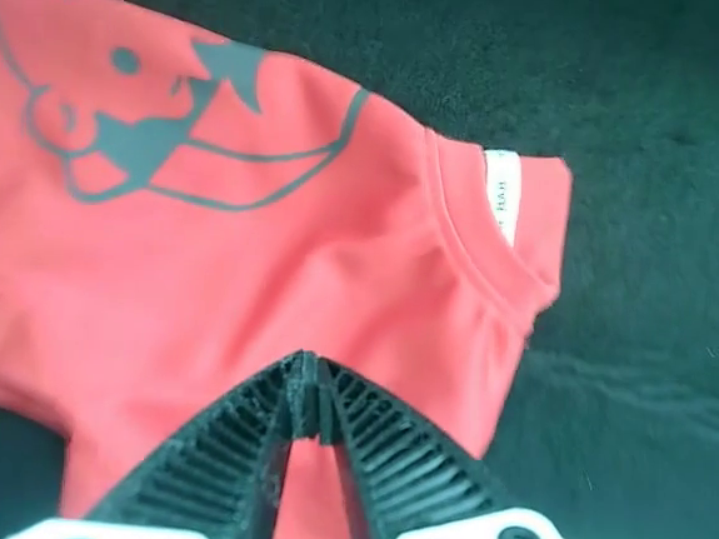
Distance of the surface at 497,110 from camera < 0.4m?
yes
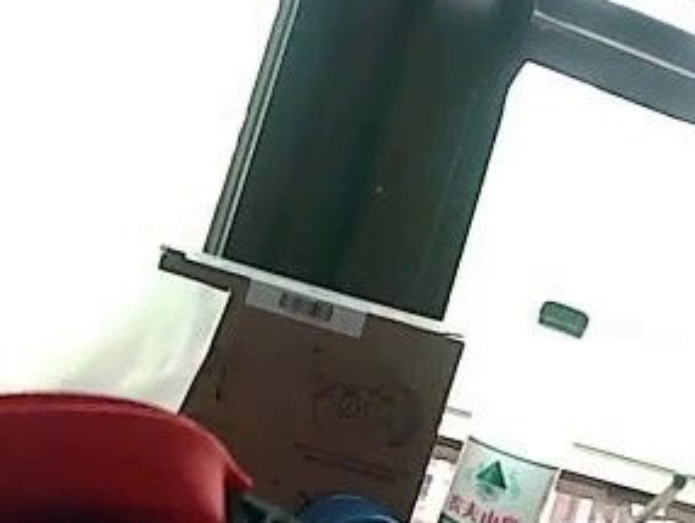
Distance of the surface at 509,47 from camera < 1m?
yes
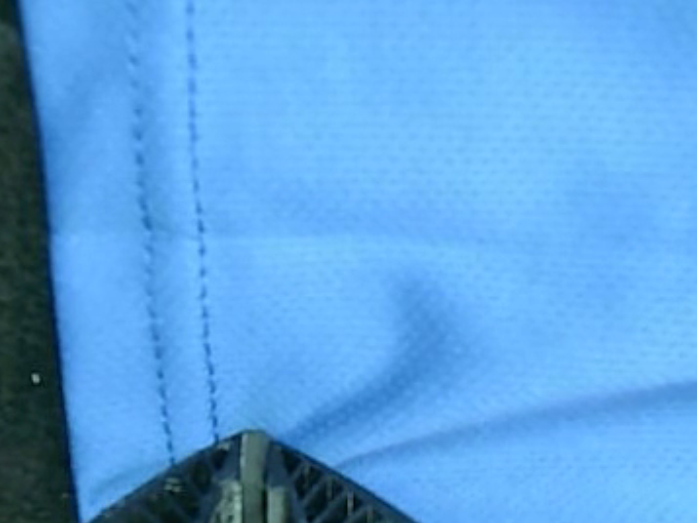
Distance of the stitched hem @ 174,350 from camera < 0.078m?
no
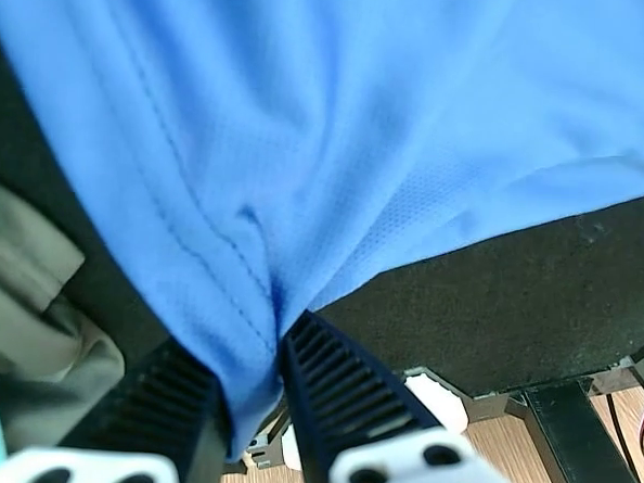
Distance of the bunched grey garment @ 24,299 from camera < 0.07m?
no
